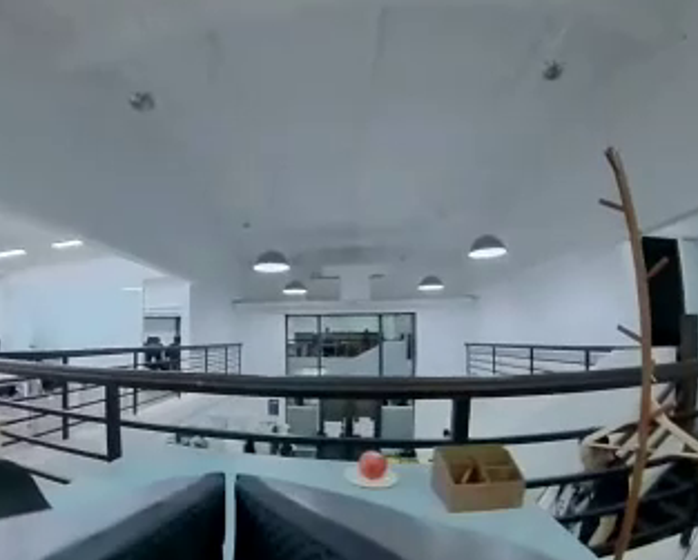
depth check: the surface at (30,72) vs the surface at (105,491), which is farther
The surface at (30,72) lies farther out.
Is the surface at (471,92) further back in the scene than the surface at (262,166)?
No
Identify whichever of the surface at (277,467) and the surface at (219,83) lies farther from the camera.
My answer is the surface at (219,83).
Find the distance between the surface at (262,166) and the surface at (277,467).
Approximately 4.11m.
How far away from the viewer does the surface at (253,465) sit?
Roughly 0.95m from the viewpoint.
